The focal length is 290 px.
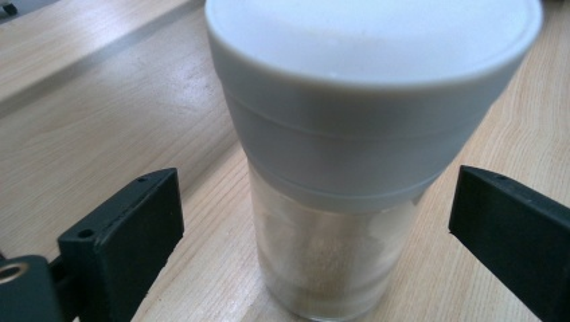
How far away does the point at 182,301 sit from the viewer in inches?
6.26

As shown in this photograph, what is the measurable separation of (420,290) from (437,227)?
43mm

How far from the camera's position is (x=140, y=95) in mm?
280

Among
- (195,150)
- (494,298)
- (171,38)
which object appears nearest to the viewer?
(494,298)

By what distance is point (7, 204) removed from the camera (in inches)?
8.10

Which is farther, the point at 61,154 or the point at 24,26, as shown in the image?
the point at 24,26

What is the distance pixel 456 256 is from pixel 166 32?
37.7 centimetres

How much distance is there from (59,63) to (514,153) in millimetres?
450

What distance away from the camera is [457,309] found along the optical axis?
0.153 m

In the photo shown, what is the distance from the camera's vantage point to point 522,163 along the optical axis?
0.210 metres

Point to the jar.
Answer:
(350,167)

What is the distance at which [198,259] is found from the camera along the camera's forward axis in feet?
0.566

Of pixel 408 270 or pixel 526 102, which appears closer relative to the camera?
pixel 408 270

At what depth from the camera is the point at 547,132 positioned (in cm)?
22.9

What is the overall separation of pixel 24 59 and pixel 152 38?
0.474ft

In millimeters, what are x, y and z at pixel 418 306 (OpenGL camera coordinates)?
(71, -77, -154)

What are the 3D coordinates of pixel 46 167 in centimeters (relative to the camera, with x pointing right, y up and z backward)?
(-18.9, -0.5, -22.9)

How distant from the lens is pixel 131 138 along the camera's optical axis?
0.796ft
